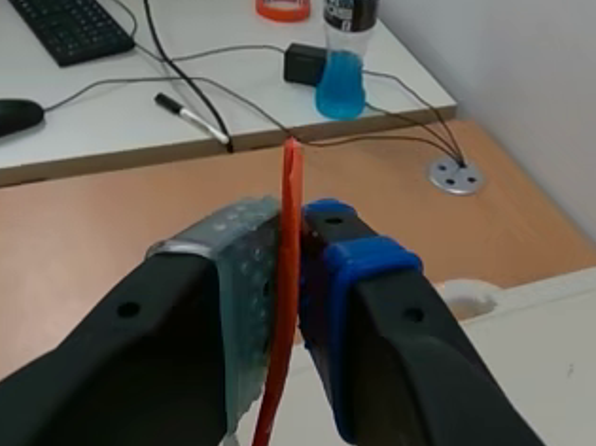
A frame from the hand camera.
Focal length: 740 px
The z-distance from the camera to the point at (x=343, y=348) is 0.104 meters.
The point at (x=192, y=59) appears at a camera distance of 1.104 meters.
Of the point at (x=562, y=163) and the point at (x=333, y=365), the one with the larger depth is the point at (x=562, y=163).
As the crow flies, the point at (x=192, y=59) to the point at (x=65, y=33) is 0.186 meters.
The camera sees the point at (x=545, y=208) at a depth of 0.907 meters.
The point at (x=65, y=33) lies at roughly 1.103 meters from the camera.
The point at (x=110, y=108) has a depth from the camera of 0.996 meters.
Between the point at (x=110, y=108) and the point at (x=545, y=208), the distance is 0.578 meters.
